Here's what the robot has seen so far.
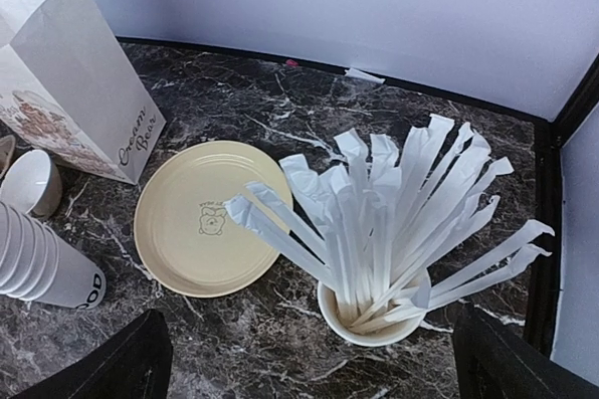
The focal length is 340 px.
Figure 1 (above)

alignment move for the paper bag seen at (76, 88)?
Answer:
25.4 cm to the left / 2.4 cm up
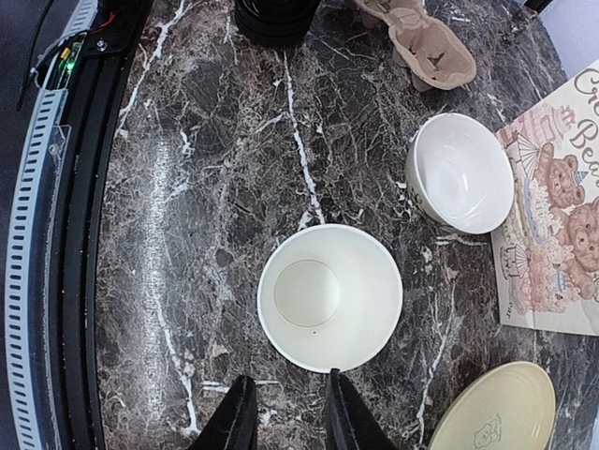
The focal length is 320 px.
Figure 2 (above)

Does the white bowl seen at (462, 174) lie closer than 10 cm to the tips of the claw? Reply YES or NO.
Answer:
NO
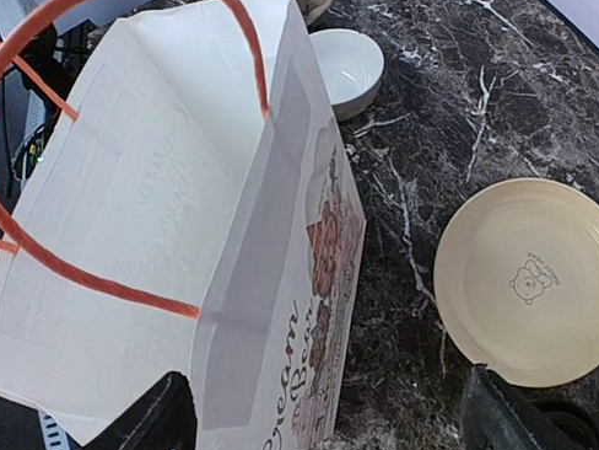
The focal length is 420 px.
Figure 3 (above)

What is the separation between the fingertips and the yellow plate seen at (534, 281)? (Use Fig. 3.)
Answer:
roughly 33.0 cm
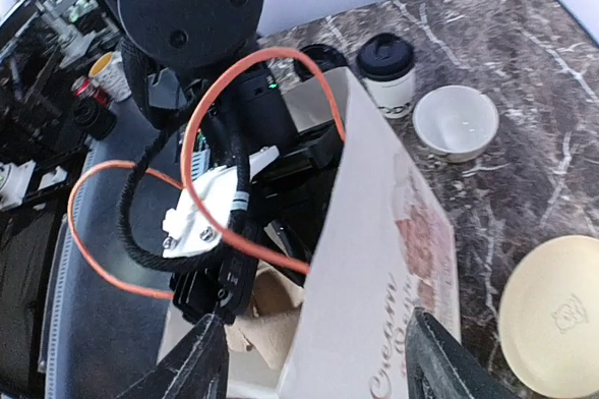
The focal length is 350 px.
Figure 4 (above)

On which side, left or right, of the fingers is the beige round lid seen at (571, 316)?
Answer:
right
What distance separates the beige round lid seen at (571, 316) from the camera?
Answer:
roughly 31.3 cm
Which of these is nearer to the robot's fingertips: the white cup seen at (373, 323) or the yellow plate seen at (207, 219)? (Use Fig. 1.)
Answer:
the white cup
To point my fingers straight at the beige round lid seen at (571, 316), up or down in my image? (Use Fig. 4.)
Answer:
down
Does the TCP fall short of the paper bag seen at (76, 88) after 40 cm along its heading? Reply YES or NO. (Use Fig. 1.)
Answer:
NO
